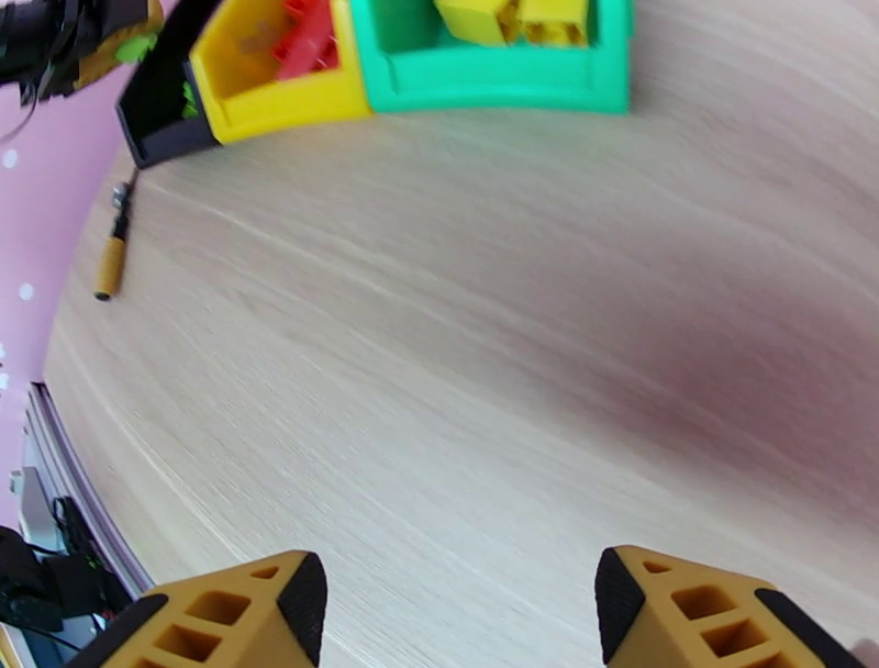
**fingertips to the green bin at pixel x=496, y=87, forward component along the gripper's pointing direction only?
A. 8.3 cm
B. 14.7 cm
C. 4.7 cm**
B.

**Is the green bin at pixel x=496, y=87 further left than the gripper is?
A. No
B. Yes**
A.

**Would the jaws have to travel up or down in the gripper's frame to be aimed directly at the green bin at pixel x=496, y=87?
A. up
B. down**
A.

